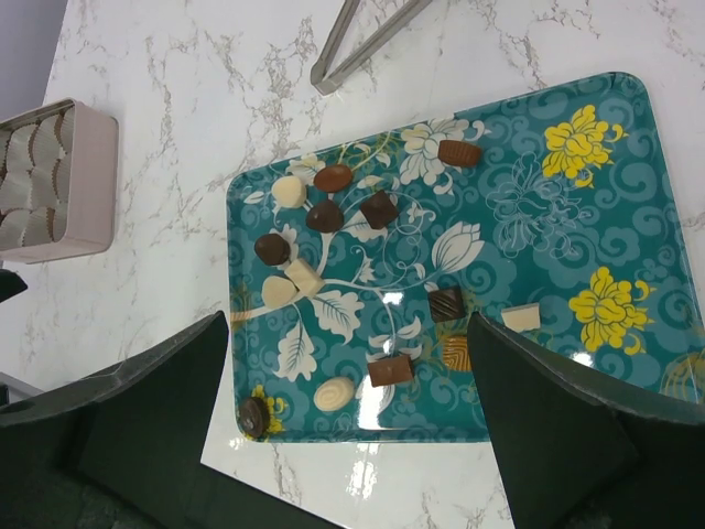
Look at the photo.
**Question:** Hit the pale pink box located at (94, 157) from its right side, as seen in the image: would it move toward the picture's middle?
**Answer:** no

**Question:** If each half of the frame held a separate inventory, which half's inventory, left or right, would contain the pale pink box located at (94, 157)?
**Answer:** left

